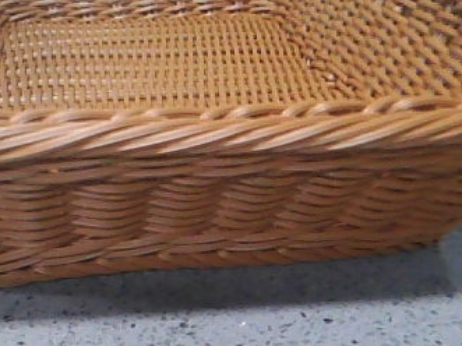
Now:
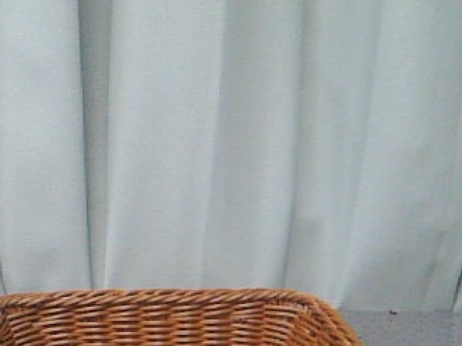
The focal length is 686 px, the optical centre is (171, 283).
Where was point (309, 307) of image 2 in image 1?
out of view
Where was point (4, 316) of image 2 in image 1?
out of view
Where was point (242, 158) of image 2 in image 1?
out of view
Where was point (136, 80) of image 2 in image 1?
out of view
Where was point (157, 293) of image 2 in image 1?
out of view
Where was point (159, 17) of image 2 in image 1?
out of view
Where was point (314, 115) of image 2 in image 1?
out of view
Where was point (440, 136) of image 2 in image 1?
out of view
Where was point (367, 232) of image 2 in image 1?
out of view
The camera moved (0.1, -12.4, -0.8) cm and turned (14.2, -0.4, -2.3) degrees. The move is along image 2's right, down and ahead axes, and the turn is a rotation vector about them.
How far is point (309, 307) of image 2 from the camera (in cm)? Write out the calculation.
Match in image 1: out of view, so can't triangulate
Depth ≈ 47.9 cm
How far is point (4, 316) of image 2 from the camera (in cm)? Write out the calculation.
Match in image 1: out of view, so can't triangulate
Depth ≈ 46.3 cm
